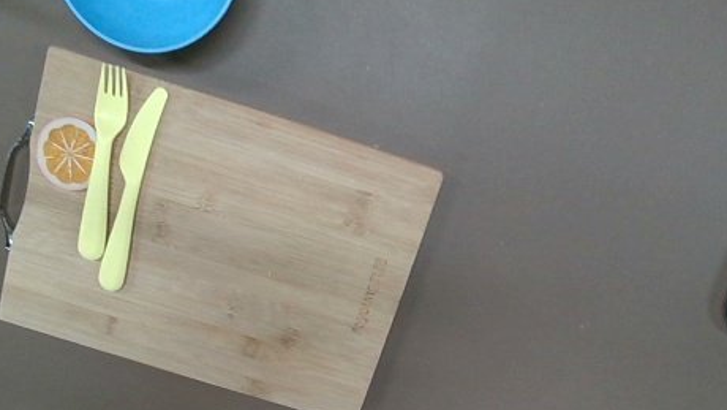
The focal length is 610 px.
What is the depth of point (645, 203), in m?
0.52
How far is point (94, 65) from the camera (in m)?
0.48
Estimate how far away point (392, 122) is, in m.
0.50
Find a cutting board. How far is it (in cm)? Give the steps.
Pixel: (282, 228)
Endpoints: (29, 182), (399, 302)
Span in the image = sqrt((399 - 29)**2 + (302 - 182)**2) = 389 px
Actual span ~ 32.3 cm
Distance = focal length * actual span / span in the image = 610 * 32.3 / 389 = 50.7 cm
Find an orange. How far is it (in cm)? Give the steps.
Pixel: (67, 141)
Endpoints: (58, 186), (71, 117)
Span in the image = sqrt((71 - 58)**2 + (186 - 117)**2) = 70 px
Actual span ~ 5.7 cm
Distance = focal length * actual span / span in the image = 610 * 5.7 / 70 = 49.7 cm
